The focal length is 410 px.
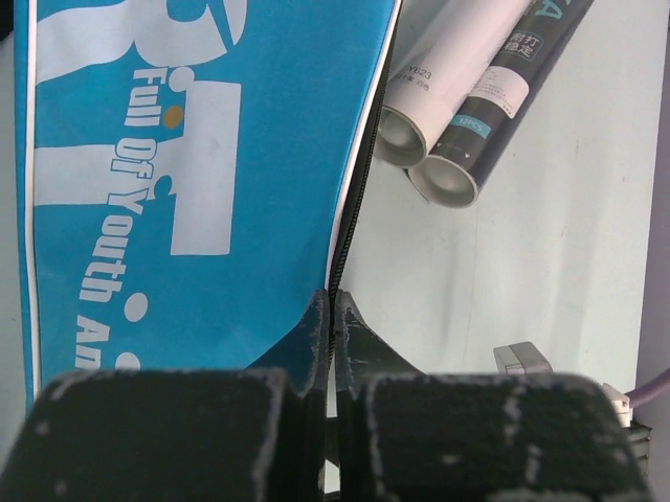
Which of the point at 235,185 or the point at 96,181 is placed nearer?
the point at 235,185

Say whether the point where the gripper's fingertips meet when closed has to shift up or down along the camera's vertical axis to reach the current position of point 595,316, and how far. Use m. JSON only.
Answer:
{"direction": "down", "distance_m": 0.073}

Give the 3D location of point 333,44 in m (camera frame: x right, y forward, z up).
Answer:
(-0.002, 0.166, 0.086)

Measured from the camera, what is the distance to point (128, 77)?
0.661ft

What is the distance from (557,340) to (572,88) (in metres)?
0.334

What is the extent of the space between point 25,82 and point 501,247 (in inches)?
17.26

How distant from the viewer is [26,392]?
21.6 centimetres

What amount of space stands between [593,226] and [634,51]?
296mm

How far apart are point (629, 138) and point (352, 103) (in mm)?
659

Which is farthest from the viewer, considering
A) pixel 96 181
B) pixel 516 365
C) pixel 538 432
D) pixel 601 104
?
pixel 601 104

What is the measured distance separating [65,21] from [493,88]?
31.9 centimetres

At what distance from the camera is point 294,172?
0.551ft

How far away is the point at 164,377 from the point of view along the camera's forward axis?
35 millimetres

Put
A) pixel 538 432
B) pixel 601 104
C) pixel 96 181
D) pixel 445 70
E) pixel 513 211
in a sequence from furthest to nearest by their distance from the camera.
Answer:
pixel 601 104
pixel 513 211
pixel 445 70
pixel 96 181
pixel 538 432

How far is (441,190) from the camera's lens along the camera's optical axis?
1.226ft

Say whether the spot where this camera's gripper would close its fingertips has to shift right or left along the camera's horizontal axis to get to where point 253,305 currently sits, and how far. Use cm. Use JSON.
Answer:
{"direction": "left", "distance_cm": 3.3}

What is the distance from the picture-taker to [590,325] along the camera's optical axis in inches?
22.98

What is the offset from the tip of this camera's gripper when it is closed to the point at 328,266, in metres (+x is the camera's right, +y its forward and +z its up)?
(-0.002, 0.006, 0.013)

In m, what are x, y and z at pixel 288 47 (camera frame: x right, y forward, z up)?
(-0.021, 0.173, 0.088)

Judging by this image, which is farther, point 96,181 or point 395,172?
point 395,172

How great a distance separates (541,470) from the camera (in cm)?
3.0

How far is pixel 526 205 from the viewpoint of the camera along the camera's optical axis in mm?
487

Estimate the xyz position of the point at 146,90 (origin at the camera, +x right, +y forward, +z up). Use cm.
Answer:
(-9.4, 19.9, 8.0)

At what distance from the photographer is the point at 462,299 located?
1.415ft

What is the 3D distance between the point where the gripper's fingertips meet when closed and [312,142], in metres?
0.066

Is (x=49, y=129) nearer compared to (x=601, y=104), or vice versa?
(x=49, y=129)

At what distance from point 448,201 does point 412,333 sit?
13.0 centimetres
